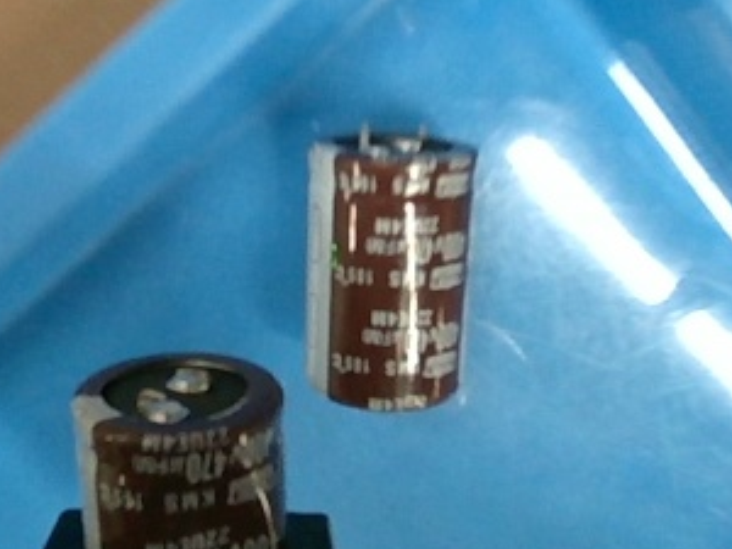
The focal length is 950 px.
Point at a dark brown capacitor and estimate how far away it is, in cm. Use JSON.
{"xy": [386, 193], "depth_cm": 15.8}
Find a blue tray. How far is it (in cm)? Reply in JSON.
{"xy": [723, 469], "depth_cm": 19.9}
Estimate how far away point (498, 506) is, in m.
0.20
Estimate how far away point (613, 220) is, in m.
0.19
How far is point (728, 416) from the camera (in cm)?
19.6
